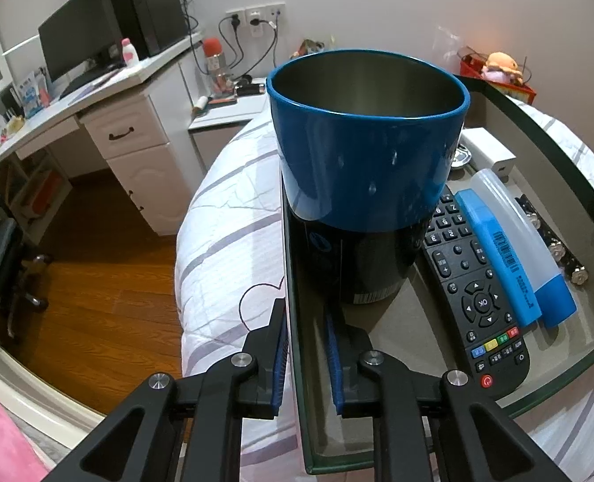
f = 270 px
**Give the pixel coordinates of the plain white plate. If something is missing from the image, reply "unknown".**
unknown

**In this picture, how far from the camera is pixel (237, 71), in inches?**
40

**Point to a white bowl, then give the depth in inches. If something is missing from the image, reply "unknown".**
unknown

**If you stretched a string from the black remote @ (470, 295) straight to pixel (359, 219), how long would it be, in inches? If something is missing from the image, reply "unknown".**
4

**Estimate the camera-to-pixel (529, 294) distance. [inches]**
5

